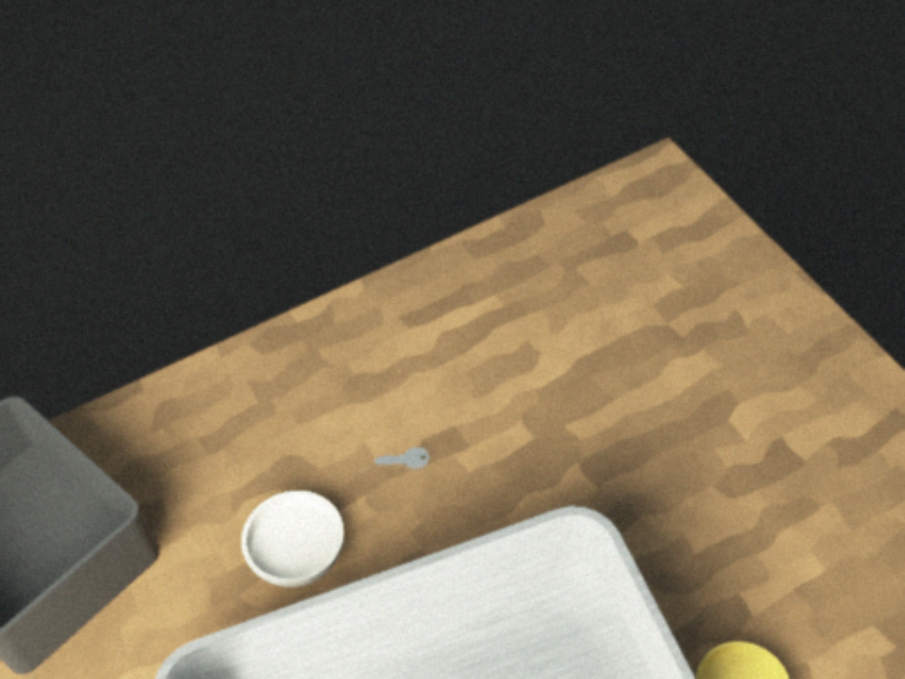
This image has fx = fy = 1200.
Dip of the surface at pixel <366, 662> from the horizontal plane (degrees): 0
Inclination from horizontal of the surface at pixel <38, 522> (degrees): 0
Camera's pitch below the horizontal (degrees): 53
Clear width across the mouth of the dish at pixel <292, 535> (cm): 6.7
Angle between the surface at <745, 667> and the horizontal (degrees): 0
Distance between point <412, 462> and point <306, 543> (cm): 10.0
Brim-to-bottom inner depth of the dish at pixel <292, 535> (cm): 1.1
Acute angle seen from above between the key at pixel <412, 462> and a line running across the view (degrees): 2
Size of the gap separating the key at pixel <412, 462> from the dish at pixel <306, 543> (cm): 5.2
